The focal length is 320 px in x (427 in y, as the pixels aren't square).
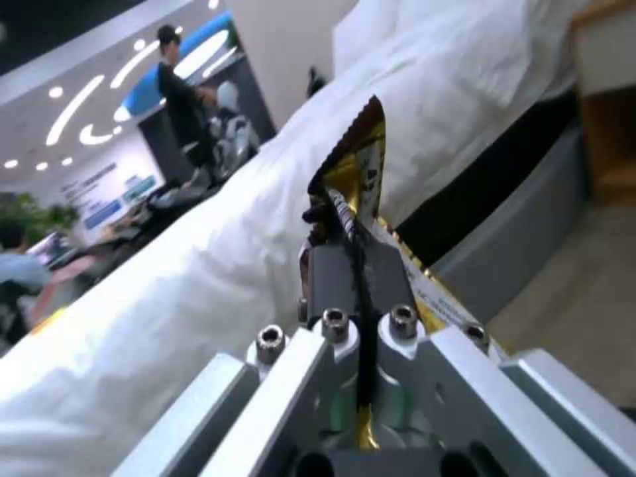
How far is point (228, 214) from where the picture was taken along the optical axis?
66.3cm

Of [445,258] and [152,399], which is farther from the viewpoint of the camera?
[445,258]

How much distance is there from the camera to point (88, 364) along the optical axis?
569 millimetres

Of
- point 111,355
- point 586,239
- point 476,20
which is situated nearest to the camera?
point 111,355

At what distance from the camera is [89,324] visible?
59.7cm

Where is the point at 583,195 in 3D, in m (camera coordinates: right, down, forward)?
(0.811, -0.100, 0.986)

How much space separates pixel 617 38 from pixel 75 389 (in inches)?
51.26

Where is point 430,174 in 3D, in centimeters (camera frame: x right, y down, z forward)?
(27.2, -11.9, 78.8)

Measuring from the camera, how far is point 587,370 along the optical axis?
66.1 cm

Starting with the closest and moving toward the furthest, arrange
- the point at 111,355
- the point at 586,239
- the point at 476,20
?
the point at 111,355, the point at 476,20, the point at 586,239

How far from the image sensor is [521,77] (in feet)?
2.456

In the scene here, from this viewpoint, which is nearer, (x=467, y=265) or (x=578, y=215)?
(x=467, y=265)

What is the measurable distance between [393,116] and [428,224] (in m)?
0.230

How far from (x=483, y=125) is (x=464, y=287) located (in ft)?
1.032

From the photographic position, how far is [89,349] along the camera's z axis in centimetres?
57.6

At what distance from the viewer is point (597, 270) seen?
2.690 feet

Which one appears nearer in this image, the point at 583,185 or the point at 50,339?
the point at 50,339

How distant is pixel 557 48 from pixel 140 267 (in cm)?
118.4

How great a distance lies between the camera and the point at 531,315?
0.824 m

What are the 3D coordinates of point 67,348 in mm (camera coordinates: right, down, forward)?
(-459, 150, 583)

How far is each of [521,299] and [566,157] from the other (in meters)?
0.356

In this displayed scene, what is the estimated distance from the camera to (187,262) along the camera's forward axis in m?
0.624

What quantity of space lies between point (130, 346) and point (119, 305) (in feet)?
0.207
